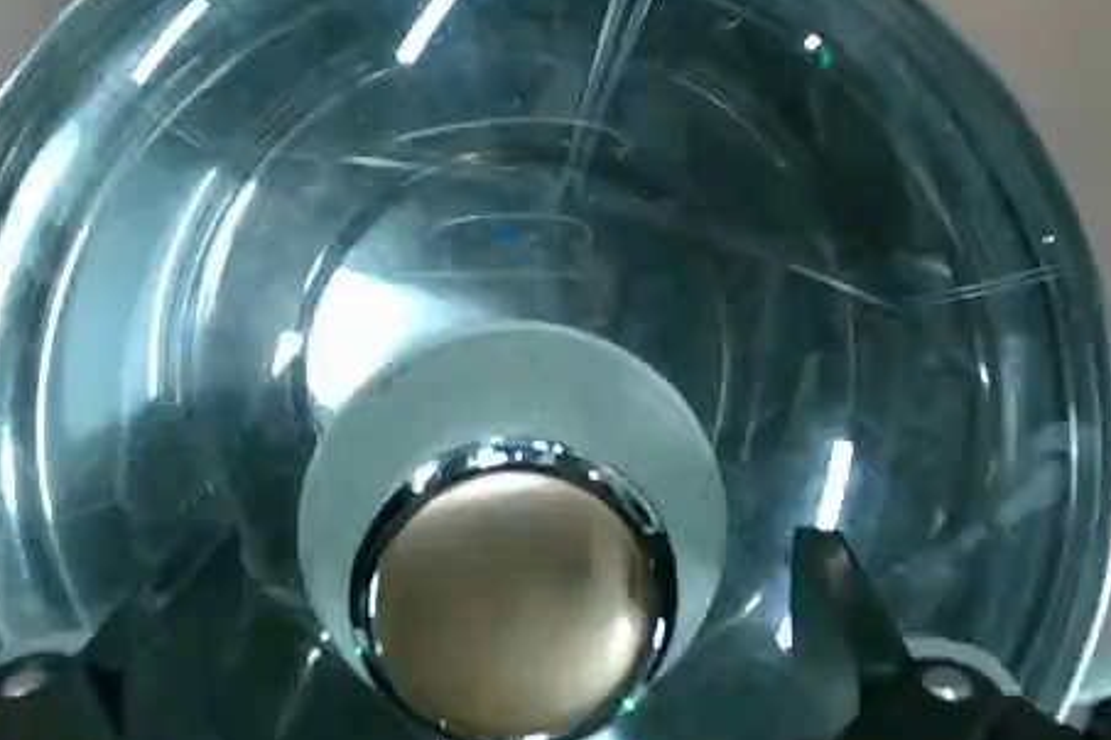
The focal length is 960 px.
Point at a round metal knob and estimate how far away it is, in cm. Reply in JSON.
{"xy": [513, 594], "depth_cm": 12.6}
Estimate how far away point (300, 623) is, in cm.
17.6
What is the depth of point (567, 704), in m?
0.13
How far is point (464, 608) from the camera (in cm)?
12.6
